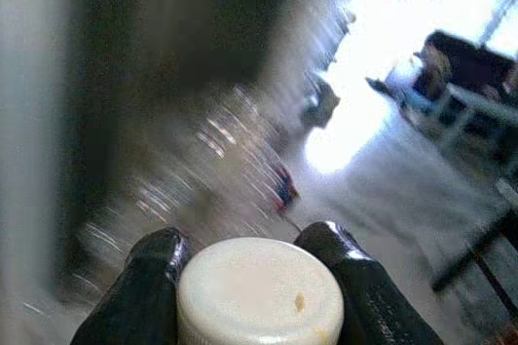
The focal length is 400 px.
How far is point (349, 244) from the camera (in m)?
0.08
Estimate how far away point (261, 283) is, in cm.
6.9
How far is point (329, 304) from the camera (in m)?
0.07
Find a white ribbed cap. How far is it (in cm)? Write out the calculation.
Position in the image: (261, 310)
Edges: (178, 321), (342, 321)
Span in the image = 342 - 178 = 164 px
Physical span: about 2.7 cm
Depth = focal length * physical span / span in the image = 400 * 2.7 / 164 = 6.6 cm
